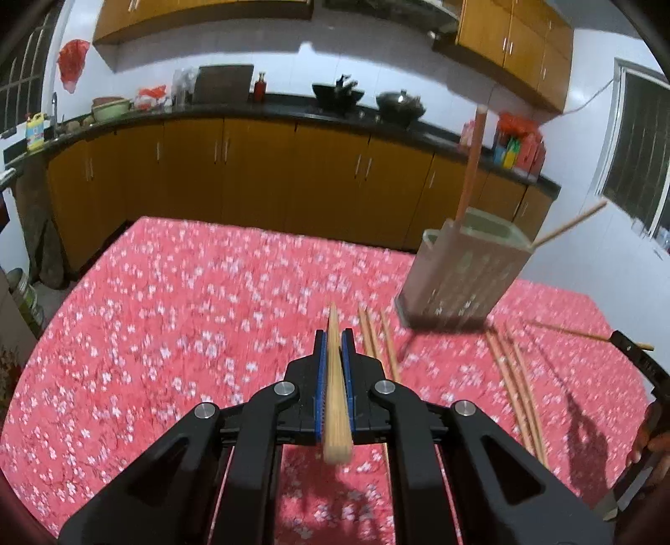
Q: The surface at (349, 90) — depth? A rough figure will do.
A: 1154 mm.
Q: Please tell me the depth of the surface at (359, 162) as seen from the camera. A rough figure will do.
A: 1278 mm.
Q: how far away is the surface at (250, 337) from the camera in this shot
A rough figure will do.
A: 251 mm.
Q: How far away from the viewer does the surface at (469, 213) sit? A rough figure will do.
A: 275 mm.
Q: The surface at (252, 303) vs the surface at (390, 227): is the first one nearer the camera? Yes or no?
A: Yes.
